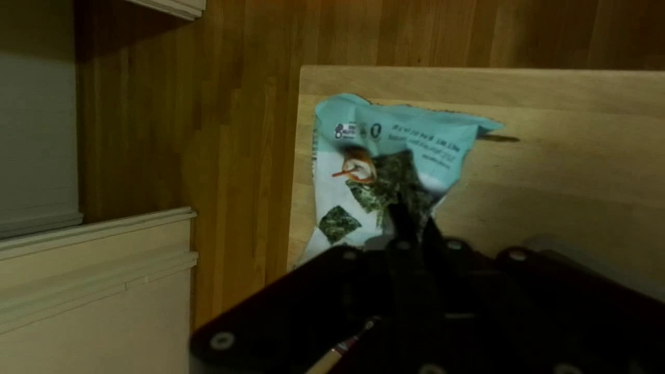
### How much distance separates the camera from pixel (570,18)?
92.6cm

### dist pixel (324,92) to pixel (630,80)?
18.8cm

### Estimate how far pixel (570,18) lies from pixel (186,248) in the physical scene.
159.4cm

### Depth estimate for pixel (630,80), please.
20.2cm

### Which is nearer to the camera, would you say: pixel (86,126) or pixel (535,132)?
pixel (535,132)

### For this image, determine the depth of pixel (566,151).
21.7cm

### Is pixel (186,248) nearer than 80cm to the camera or not?
no

